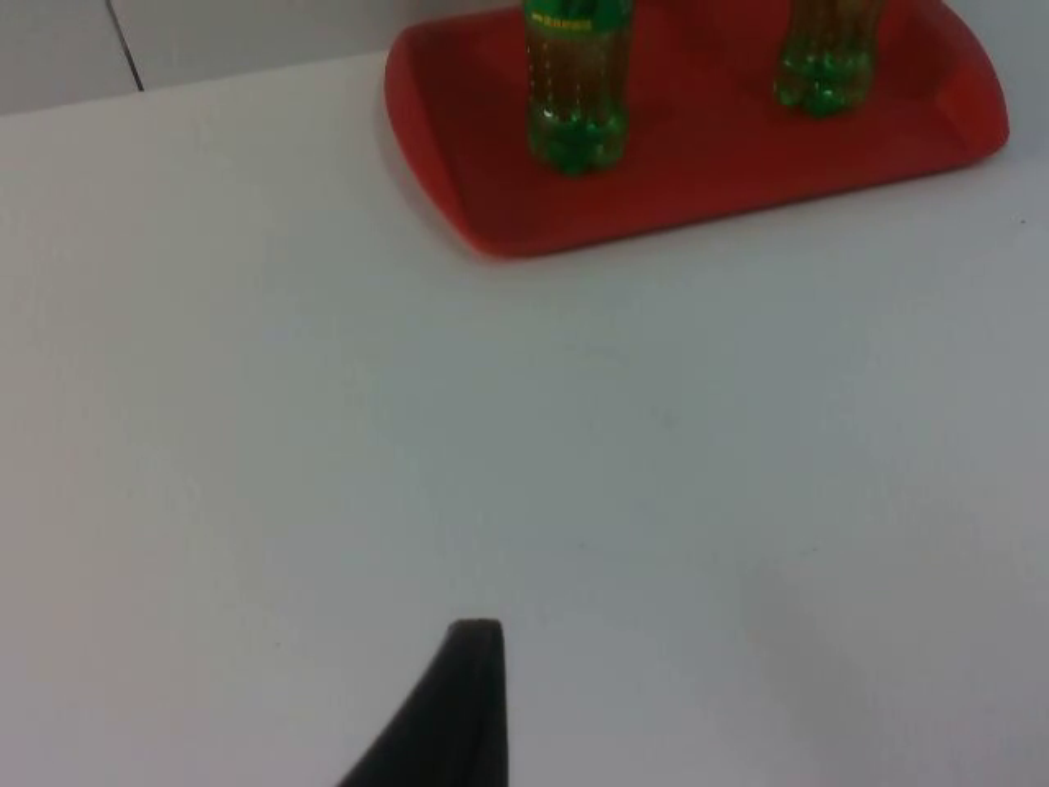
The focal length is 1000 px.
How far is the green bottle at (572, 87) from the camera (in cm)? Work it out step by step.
Actual span ≈ 5.6 cm
Edges: (530, 87), (625, 87)
Span in the image = 625 - 530 = 95 px
Depth = focal length * actual span / span in the image = 1000 * 5.6 / 95 = 58.9 cm
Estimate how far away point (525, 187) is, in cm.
61.6
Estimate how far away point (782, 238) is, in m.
0.589
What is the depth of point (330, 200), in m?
0.621
